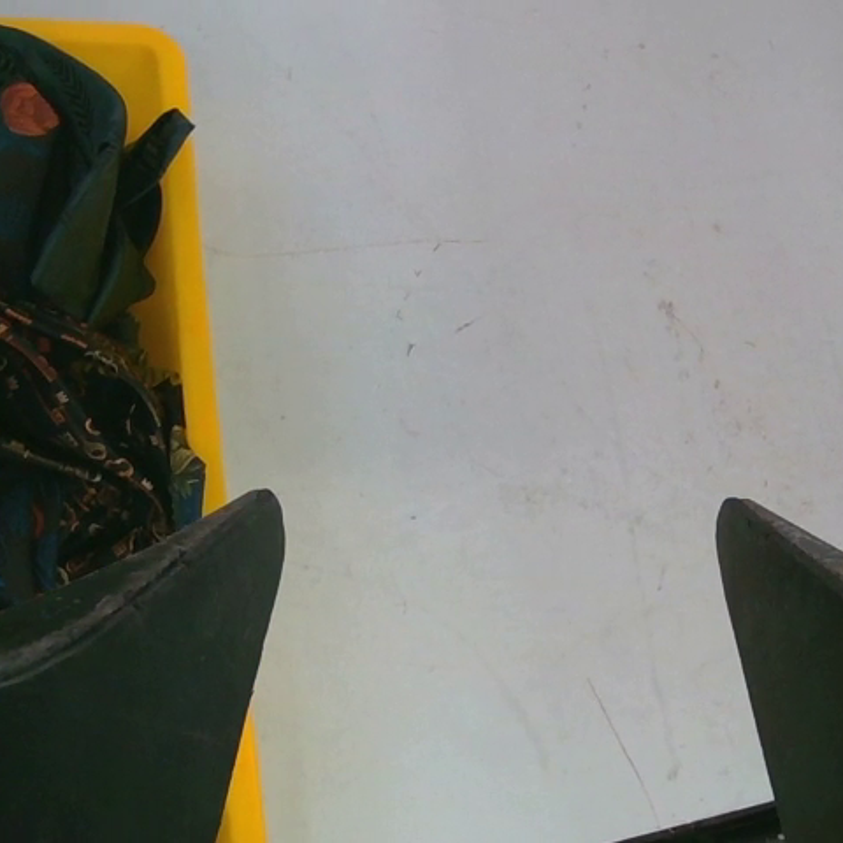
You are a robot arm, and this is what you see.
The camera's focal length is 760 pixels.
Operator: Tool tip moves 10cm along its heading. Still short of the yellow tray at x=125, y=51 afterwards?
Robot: Yes
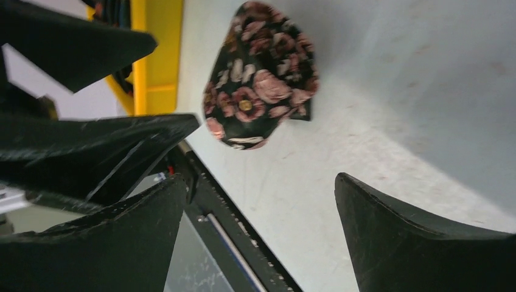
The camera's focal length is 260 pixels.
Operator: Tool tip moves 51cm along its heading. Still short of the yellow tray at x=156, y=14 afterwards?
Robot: No
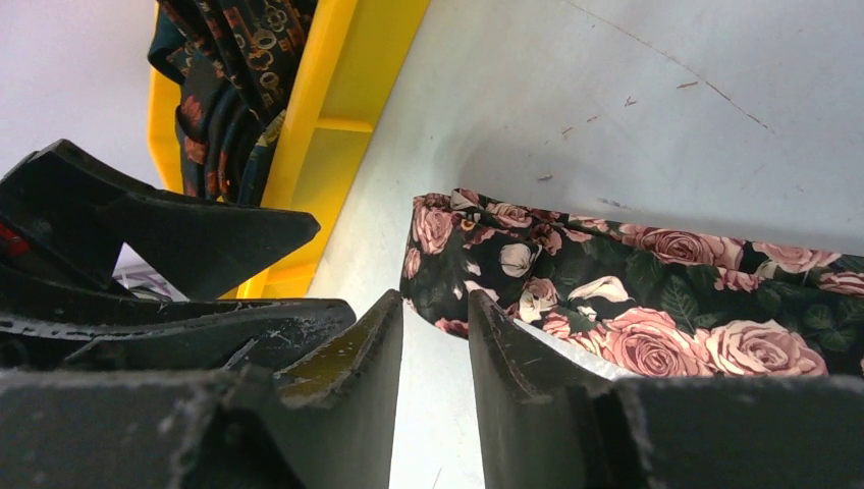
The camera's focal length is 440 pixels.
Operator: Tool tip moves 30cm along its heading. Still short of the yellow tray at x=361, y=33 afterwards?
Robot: No
